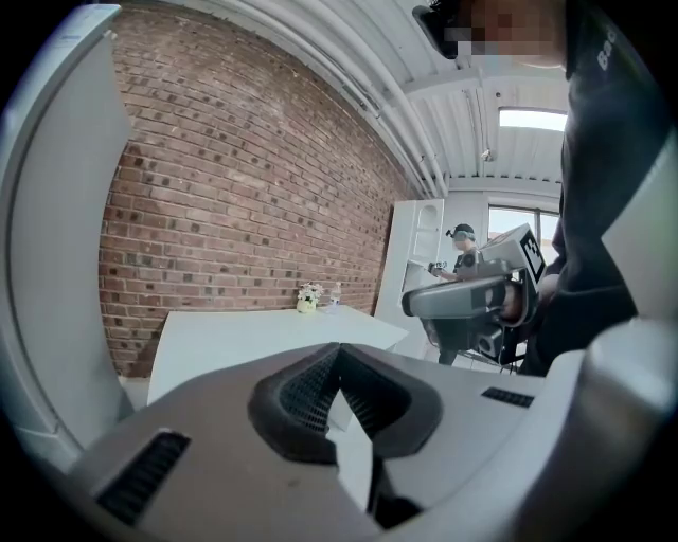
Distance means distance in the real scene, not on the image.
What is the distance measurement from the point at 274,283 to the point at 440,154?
3022 millimetres

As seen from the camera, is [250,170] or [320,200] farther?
[320,200]

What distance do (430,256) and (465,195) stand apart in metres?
2.049

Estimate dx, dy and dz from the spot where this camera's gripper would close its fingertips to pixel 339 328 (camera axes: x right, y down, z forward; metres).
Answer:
(-0.013, 0.294, 0.765)

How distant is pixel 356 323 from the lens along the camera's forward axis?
1.015m

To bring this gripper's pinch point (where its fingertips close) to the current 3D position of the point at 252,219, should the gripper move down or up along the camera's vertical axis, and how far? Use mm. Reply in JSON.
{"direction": "up", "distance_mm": 310}

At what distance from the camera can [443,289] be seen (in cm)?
12.7

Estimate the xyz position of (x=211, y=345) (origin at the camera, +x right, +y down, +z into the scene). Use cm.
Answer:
(-45.4, 27.4, 43.7)

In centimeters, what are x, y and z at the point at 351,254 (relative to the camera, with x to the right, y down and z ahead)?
(9.6, -12.1, 141.9)

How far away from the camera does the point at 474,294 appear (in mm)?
118

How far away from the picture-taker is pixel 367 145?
1348 millimetres

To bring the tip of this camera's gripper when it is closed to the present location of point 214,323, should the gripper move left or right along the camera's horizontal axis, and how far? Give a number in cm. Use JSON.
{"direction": "left", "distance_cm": 56.9}

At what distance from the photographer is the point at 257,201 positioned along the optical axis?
2.500 ft

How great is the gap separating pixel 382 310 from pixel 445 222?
2143 millimetres

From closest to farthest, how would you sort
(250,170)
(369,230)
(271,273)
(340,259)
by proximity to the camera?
(250,170) < (271,273) < (340,259) < (369,230)

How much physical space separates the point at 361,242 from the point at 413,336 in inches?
44.05

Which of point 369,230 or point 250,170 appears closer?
point 250,170

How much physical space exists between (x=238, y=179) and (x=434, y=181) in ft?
9.849

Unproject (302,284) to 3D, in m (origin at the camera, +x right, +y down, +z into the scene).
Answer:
(-0.261, 0.112, 1.073)

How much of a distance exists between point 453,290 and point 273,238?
0.911 metres

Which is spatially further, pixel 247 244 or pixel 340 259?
pixel 340 259

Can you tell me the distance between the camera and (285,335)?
2.219 feet

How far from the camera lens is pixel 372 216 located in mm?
1578

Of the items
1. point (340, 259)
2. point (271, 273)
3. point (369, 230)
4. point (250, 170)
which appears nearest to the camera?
point (250, 170)

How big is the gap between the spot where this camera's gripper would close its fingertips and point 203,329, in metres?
0.718

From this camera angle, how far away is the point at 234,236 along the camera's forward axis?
71.0 centimetres

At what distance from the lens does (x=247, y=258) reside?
2.552 feet
